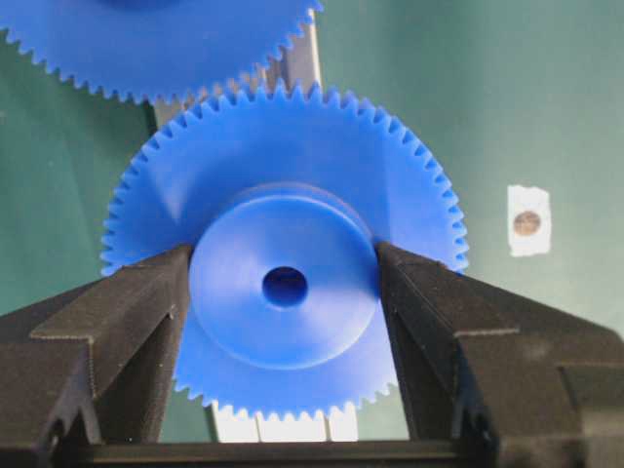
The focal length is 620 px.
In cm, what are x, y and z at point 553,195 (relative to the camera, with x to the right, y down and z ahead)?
(10.8, -1.5, 26.5)

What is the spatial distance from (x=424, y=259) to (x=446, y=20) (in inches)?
5.16

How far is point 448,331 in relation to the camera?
0.340ft

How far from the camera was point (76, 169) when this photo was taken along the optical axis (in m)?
0.264

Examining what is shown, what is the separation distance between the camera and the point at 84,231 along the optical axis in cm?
27.4

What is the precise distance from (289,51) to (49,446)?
16.4 centimetres

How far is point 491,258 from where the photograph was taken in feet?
0.908

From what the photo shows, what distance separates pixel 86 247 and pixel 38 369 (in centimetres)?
19.5

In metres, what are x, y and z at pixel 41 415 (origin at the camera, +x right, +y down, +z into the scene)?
(-0.035, 0.025, 0.083)

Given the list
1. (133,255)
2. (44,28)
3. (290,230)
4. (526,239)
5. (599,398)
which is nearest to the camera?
(599,398)

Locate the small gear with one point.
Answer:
(283, 194)

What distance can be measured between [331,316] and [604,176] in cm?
16.8

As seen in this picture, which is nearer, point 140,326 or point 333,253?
point 140,326

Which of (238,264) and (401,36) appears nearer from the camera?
(238,264)

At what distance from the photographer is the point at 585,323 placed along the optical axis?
100 mm

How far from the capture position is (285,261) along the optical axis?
15.0 cm

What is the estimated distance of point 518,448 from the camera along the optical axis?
0.075m

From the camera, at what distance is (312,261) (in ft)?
0.490
